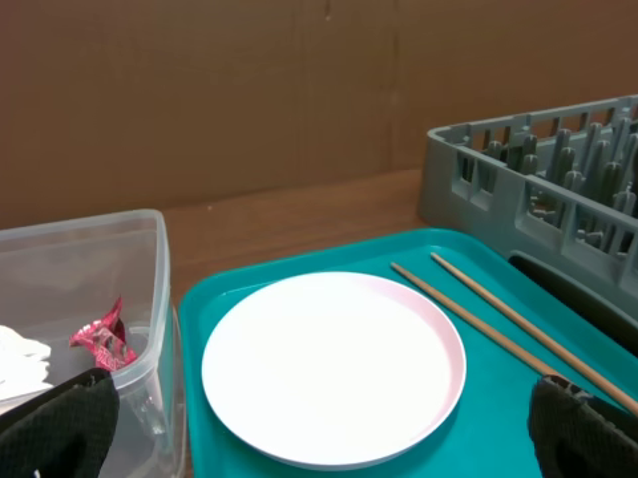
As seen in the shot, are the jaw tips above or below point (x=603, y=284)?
In the shot, the jaw tips are below point (x=603, y=284).
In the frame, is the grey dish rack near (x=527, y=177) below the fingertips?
No.
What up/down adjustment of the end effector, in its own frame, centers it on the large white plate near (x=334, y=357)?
The gripper should go 150 mm down.
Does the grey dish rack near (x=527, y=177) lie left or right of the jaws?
For the grey dish rack, it's right.
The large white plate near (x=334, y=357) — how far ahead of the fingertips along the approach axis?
About 182 mm along the axis.
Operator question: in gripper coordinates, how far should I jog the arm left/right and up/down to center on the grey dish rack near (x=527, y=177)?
It's 178 mm right and 45 mm down.
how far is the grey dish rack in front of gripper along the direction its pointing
297 mm.
